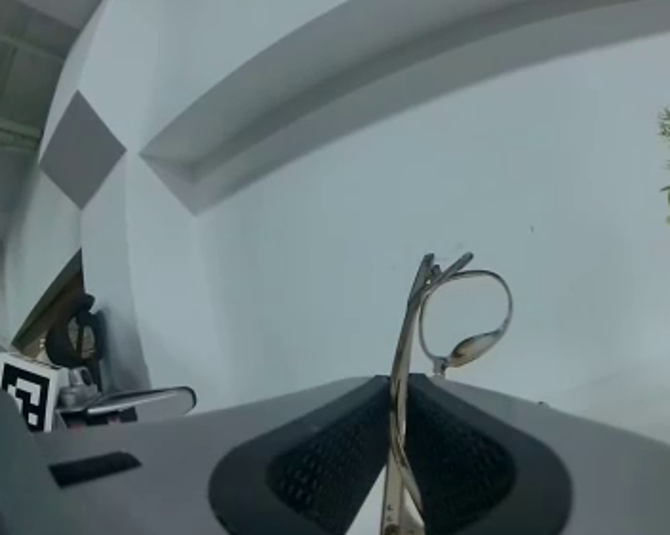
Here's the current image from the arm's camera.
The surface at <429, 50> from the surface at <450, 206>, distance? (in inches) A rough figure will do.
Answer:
13 inches
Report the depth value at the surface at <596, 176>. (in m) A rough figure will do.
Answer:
0.33 metres
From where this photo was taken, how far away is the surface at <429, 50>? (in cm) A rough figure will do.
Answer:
46 centimetres
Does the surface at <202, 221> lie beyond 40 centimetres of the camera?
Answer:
Yes
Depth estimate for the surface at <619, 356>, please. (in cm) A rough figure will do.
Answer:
32 centimetres
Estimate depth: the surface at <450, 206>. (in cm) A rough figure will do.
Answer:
46 centimetres
